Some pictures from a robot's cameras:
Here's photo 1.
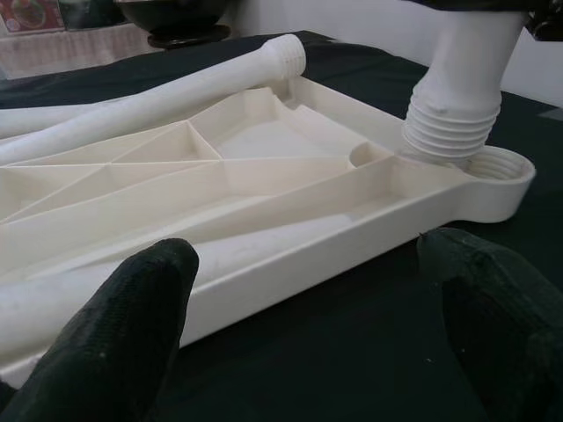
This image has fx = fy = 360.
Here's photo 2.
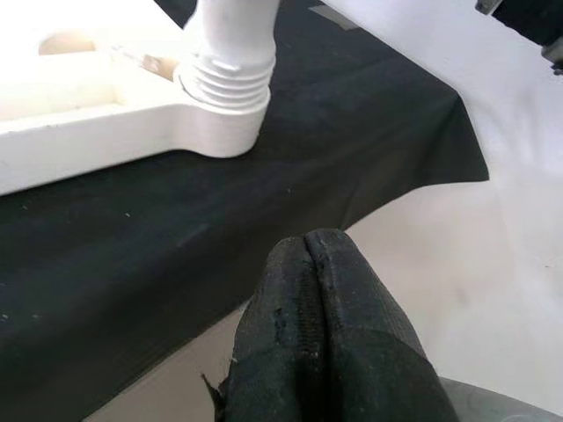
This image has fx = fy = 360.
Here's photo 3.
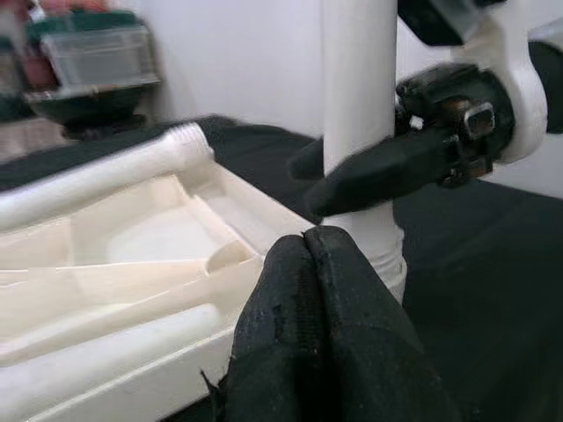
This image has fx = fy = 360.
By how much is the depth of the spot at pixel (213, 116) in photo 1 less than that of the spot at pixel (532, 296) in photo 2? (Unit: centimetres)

8.9 cm.

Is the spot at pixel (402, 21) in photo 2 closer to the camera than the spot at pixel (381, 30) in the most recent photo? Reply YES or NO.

NO.

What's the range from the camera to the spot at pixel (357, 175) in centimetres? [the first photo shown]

Around 25.4 cm.

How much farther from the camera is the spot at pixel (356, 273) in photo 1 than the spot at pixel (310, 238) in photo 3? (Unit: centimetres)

13.4 cm.

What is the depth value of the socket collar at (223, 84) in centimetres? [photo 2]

Around 20.5 cm.

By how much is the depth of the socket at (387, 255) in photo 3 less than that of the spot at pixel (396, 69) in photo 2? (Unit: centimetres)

17.2 cm.

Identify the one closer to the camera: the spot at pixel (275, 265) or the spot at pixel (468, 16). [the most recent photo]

The spot at pixel (275, 265).

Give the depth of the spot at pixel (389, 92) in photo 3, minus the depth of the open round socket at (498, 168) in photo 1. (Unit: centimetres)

-9.6 cm.

